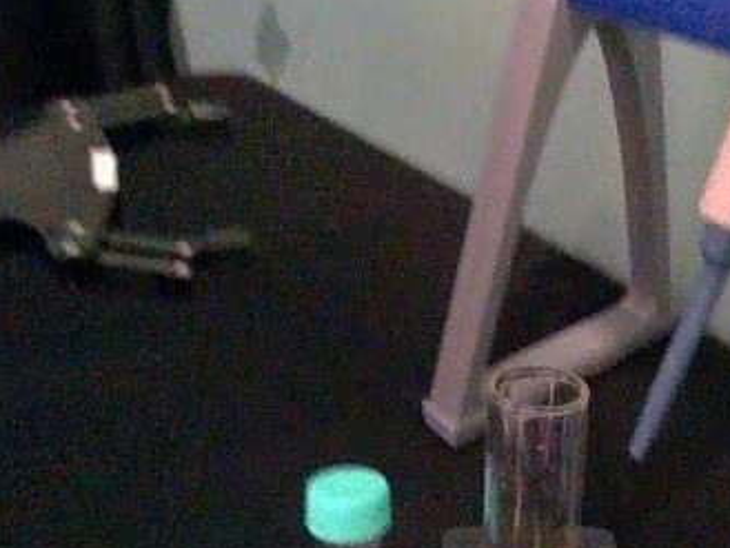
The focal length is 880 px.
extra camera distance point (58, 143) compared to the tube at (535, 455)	25 cm.
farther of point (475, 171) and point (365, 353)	Point (475, 171).
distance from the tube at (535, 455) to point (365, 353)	35 cm.
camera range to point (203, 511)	39 cm.
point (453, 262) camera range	56 cm.
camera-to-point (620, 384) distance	45 cm.
